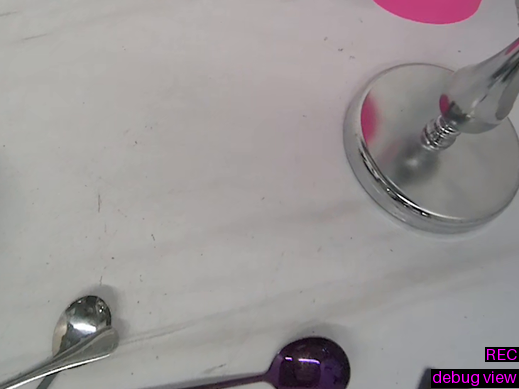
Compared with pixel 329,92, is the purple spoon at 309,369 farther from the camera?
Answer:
No
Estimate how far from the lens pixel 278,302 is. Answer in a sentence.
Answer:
From where the picture was taken, pixel 278,302 is about 38.2 centimetres away.
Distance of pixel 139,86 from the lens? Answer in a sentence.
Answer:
The camera is separated from pixel 139,86 by 42.4 centimetres.
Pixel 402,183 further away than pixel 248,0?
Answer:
No
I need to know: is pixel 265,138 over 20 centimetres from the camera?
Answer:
Yes
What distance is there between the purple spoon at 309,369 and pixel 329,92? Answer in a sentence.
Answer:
The segment joining the purple spoon at 309,369 and pixel 329,92 has a length of 23.0 centimetres.
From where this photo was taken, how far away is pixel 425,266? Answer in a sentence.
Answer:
Measured from the camera, pixel 425,266 is 41.2 centimetres away.
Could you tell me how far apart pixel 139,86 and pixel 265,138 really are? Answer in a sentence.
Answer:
The vector from pixel 139,86 to pixel 265,138 has a length of 12.4 centimetres.
